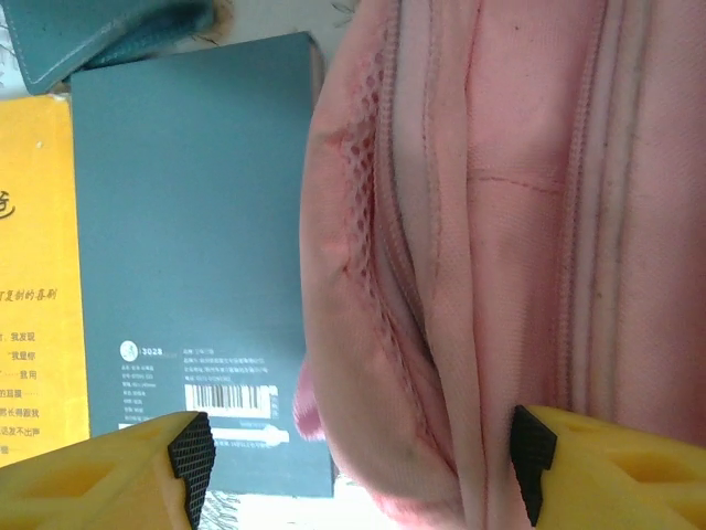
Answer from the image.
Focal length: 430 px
Operator: So how far away from us is the grey-blue book at <189, 243> in this picture? (Unit: centimetres)
Robot: Looks like 14.5 centimetres.
Operator: Would you say point <239, 239> lies more than 33 centimetres from where the camera is? Return a boolean.
Robot: false
Operator: I want to know how far the bag at <496, 220> is from the camera. (Unit: centimetres)
Robot: Close to 9.3 centimetres.
